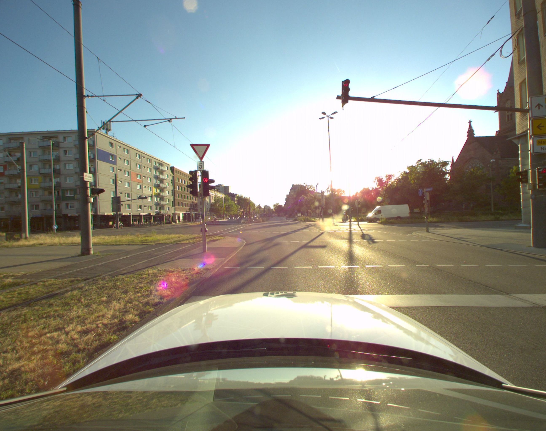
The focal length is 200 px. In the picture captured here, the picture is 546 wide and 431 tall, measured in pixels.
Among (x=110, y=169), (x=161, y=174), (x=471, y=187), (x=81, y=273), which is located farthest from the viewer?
(x=161, y=174)

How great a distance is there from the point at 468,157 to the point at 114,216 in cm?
10492

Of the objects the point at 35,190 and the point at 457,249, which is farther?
the point at 35,190

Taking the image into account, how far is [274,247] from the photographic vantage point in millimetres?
9473

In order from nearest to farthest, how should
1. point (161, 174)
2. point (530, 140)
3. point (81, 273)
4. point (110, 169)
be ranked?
point (81, 273) → point (530, 140) → point (110, 169) → point (161, 174)

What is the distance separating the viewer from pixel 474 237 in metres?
11.7

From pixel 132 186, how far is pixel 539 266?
218ft

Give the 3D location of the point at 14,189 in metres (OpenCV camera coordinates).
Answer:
(-54.68, -5.08, 42.52)

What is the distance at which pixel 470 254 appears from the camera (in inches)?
291

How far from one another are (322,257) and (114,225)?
187ft

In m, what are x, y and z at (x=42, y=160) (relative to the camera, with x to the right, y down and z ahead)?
(-49.78, -11.22, 43.32)

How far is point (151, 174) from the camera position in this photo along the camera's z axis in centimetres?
6171

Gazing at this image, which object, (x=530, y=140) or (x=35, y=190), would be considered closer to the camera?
(x=530, y=140)

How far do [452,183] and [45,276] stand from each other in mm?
66349

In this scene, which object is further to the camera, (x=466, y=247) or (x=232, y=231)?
(x=232, y=231)

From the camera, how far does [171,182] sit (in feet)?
244

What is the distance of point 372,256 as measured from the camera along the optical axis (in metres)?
7.36

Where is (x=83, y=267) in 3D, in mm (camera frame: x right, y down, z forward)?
(-6488, 1765, 6848)

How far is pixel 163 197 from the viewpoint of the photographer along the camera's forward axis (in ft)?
221

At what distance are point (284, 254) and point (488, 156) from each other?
87034mm

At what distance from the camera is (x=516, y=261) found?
21.0ft

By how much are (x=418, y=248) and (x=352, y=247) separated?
277 centimetres

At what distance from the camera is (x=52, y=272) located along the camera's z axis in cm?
623
